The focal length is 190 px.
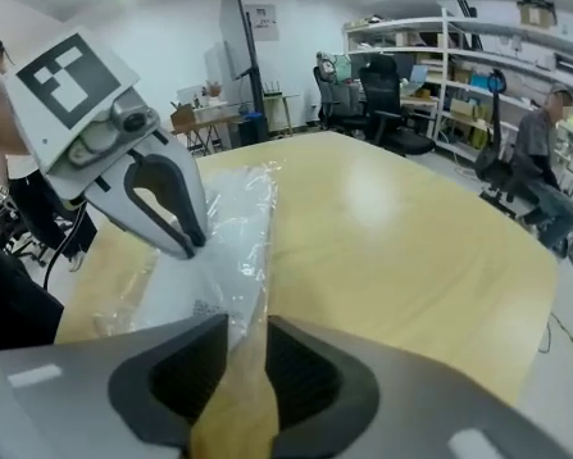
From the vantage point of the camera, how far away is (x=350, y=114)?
79.20 inches

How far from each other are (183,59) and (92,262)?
10.193 feet

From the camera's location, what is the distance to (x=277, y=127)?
9.435ft

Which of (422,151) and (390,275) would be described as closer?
(390,275)

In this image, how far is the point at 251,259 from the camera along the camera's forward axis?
0.164m

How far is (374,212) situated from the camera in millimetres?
248

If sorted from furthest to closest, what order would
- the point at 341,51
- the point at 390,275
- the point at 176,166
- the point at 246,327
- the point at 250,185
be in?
1. the point at 341,51
2. the point at 250,185
3. the point at 390,275
4. the point at 176,166
5. the point at 246,327

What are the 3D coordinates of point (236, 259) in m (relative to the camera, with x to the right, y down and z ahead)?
(-0.043, 0.027, 0.162)

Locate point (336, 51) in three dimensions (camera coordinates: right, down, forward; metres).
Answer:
(1.024, -3.079, 2.662)

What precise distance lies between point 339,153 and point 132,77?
0.402 meters

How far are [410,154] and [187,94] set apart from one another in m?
2.144

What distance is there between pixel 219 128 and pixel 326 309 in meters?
2.815

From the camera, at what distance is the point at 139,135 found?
112 millimetres

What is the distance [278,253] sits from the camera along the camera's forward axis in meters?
0.199

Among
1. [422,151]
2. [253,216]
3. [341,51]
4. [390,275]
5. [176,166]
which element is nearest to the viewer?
[176,166]

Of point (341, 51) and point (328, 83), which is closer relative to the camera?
point (328, 83)

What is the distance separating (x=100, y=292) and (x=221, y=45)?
2668 millimetres

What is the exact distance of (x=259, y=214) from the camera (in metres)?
0.210

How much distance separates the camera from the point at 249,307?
0.132 meters

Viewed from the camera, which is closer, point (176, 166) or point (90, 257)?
point (176, 166)

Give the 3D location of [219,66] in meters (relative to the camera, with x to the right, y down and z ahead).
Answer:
(-0.709, -1.936, 1.740)

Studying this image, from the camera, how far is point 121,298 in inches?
5.67

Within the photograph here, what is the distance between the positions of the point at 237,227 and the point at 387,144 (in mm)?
1726
